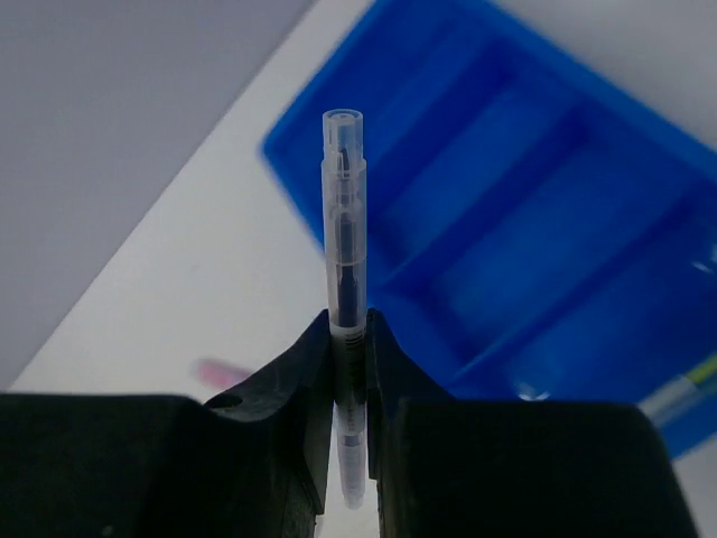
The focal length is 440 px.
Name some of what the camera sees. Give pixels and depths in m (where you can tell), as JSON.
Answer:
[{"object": "thin clear pen", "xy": [344, 214]}, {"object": "yellow-green pen", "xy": [689, 376], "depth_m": 0.256}]

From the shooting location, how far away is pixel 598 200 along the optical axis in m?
0.300

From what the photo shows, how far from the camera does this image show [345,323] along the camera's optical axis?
0.380 feet

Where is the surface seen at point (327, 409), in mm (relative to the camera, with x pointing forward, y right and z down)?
(115, -11, 38)

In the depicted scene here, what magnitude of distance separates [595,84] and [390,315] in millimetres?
187

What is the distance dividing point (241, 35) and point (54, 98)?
209mm

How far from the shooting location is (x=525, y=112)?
1.114ft

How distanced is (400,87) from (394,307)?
20.4 centimetres

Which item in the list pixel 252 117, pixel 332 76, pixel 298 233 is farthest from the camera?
pixel 252 117

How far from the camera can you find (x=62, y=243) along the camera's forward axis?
610 millimetres

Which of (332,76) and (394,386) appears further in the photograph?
(332,76)

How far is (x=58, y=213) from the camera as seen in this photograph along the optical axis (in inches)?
22.43

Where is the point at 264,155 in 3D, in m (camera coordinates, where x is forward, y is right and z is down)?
(0.376, -0.088, -0.094)

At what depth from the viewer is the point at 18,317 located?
2.233 feet

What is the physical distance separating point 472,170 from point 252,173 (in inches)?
10.84

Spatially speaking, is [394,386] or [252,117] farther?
[252,117]

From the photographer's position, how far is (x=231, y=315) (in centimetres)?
49.0

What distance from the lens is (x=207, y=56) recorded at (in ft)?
1.634
